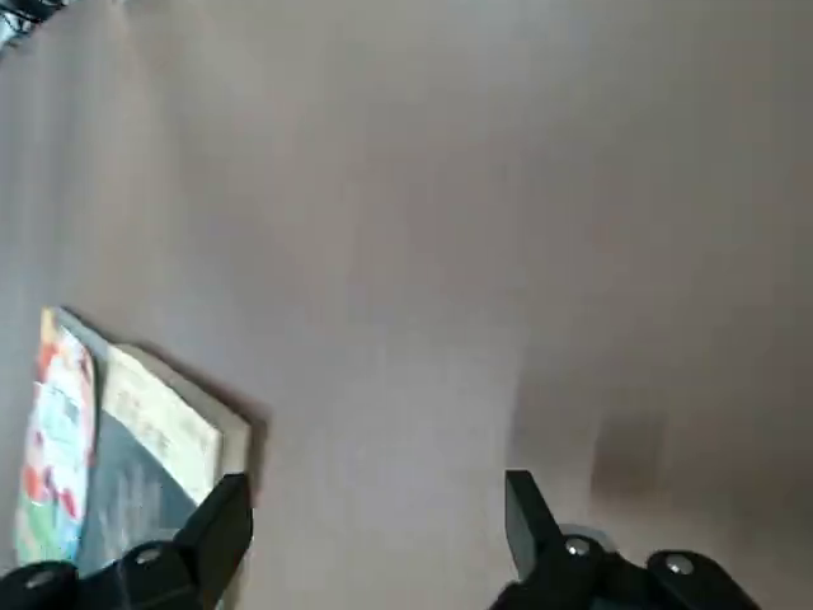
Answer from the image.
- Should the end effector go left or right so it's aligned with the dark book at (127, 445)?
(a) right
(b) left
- (b)
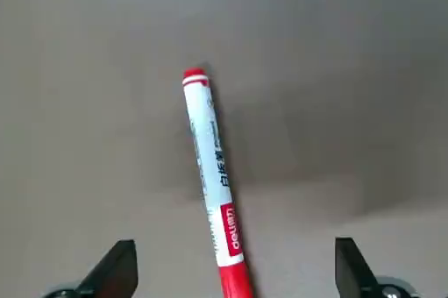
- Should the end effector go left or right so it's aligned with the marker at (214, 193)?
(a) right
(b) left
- (b)
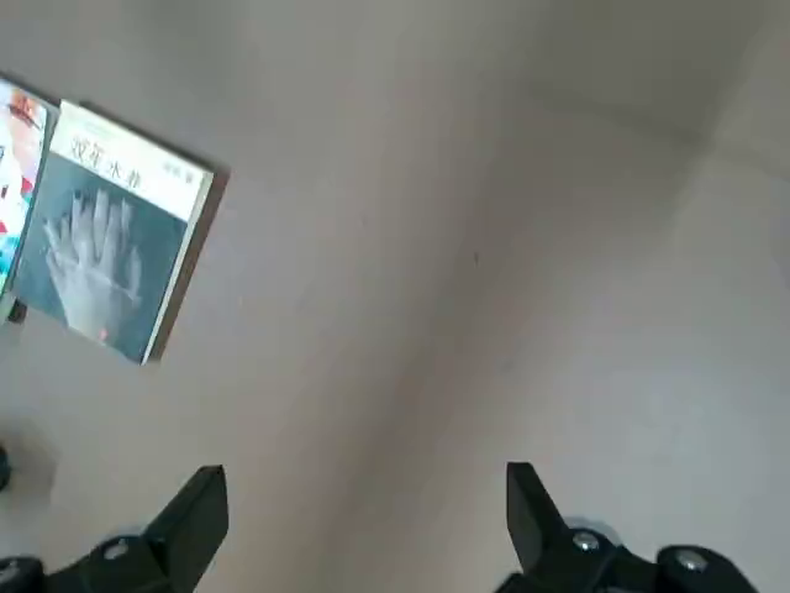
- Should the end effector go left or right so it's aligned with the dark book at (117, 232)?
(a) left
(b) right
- (a)
